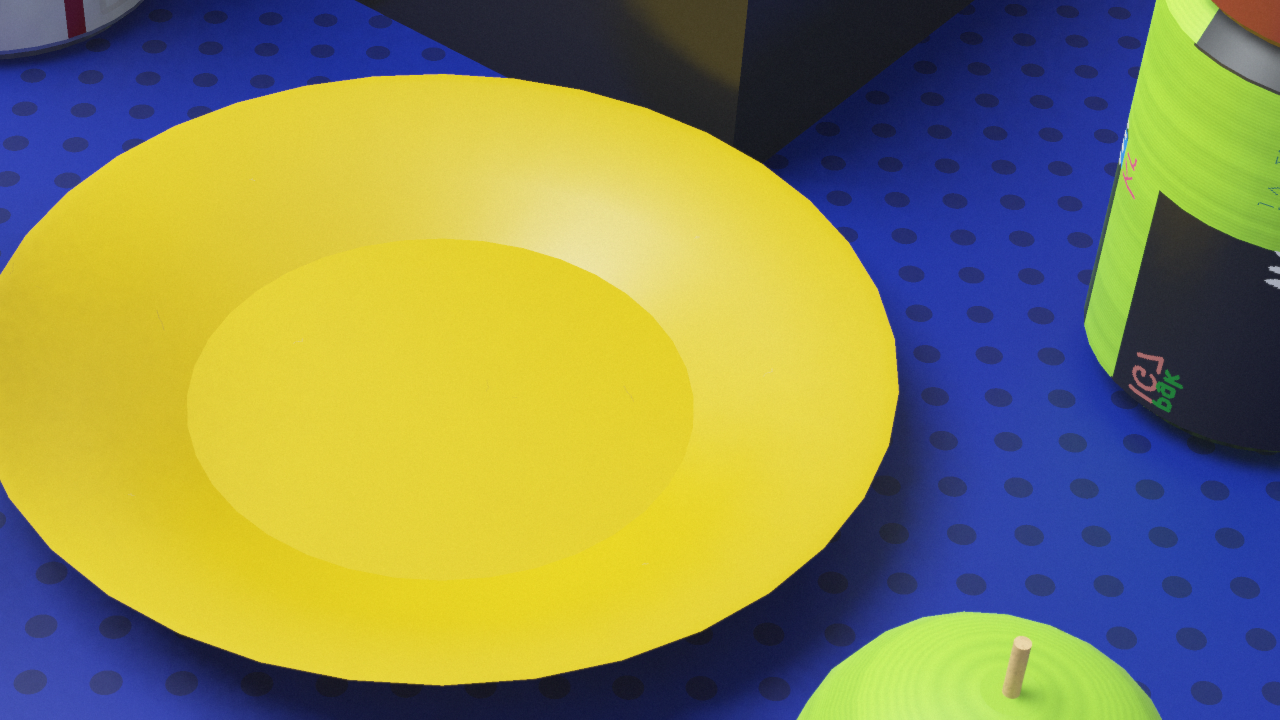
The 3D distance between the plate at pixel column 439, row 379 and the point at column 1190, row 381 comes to 13.9cm.
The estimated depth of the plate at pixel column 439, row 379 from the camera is 45.6cm.
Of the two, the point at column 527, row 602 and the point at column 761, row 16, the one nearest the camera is the point at column 527, row 602.
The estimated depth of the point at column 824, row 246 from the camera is 47.1cm.
